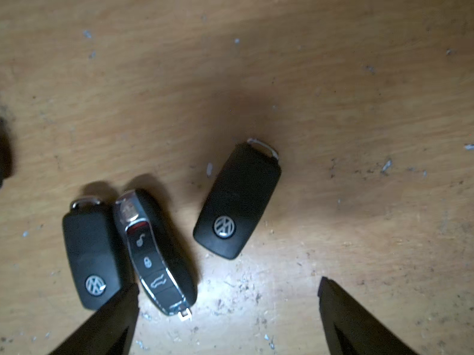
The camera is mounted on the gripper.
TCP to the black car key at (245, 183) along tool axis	1.5 in
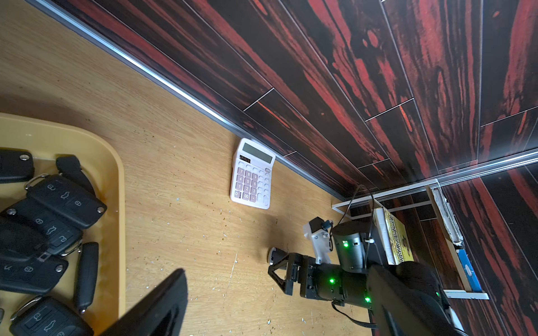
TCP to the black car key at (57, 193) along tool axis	4.7 in
